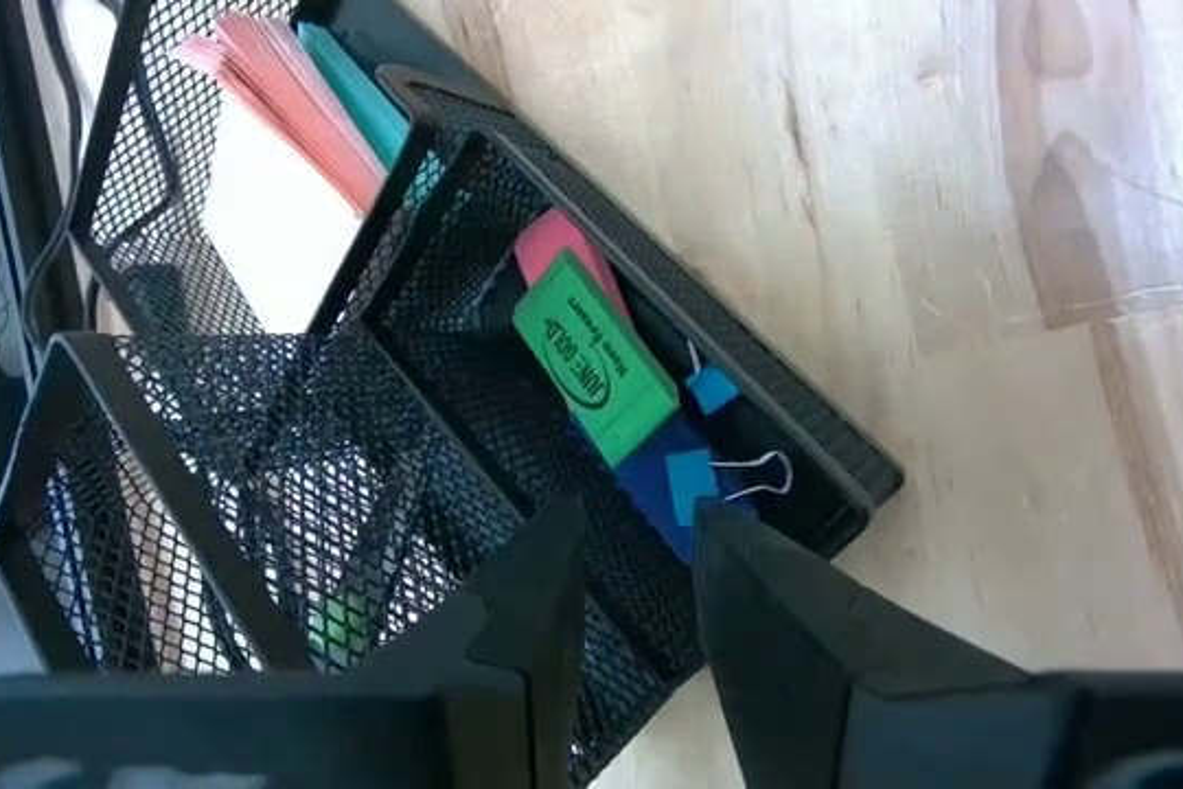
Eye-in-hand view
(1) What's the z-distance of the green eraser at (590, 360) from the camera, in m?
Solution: roughly 0.146 m
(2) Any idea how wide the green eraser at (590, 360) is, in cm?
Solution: roughly 2.0 cm
